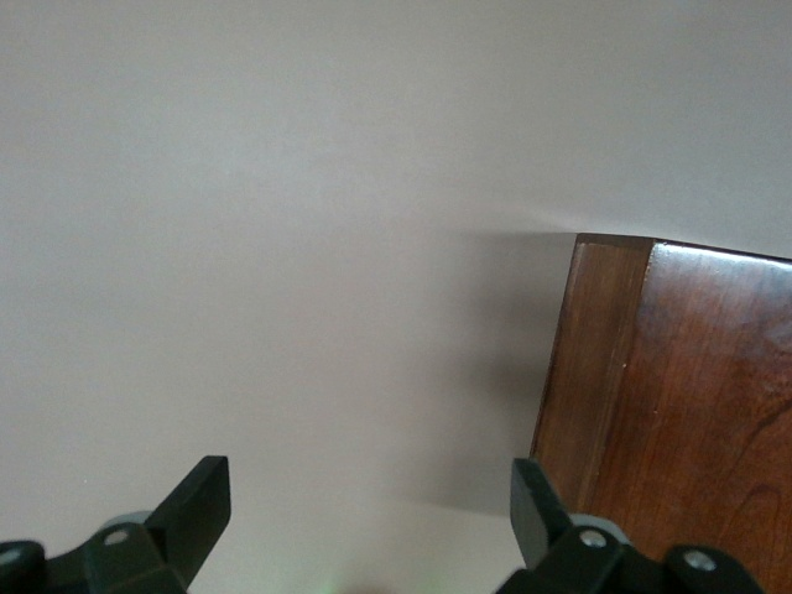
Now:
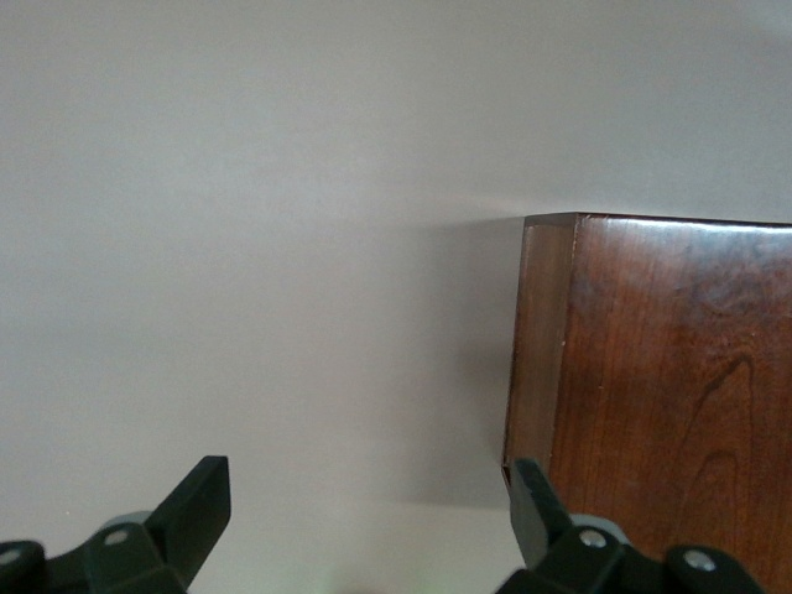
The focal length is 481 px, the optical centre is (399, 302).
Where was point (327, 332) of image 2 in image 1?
[366, 327]
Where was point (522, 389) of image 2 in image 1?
[561, 403]
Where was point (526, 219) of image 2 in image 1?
[579, 236]
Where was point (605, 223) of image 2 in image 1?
[680, 251]
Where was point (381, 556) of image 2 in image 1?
[395, 553]
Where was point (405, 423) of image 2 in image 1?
[434, 425]
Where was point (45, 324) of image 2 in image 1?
[82, 291]
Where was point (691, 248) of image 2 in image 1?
[762, 284]
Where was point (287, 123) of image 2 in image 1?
[350, 114]
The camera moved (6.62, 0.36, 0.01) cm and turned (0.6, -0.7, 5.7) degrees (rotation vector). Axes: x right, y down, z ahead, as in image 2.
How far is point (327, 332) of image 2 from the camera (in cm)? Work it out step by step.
In image 1: (366, 327)
Lens distortion: small
Without the rotation = (366, 327) rotated by (-0.6, 0.7, -5.7) degrees = (375, 335)
Shift in x = 375 − 327 = 48 px
Pixels from centre = 375 − 399 = -24 px
Depth = (focal length × move right − pixels from centre × move ahead) ÷ shift = (481 × 6.62 − (-24) × 0.01) ÷ 48 = (3184.22 − (-0.24)) ÷ 48 = 3184.46 ÷ 48 = 66.3 cm
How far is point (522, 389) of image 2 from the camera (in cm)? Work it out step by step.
In image 1: (561, 403)
Lens distortion: small
Without the rotation = (561, 403) rotated by (-0.6, 0.7, -5.7) degrees = (577, 392)
Shift in x = 577 − 522 = 55 px
Pixels from centre = 577 − 399 = 178 px
Depth = (focal length × move right − pixels from centre × move ahead) ÷ shift = (481 × 6.62 − 178 × 0.01) ÷ 55 = (3184.22 − 1.78) ÷ 55 = 3182.44 ÷ 55 = 57.9 cm
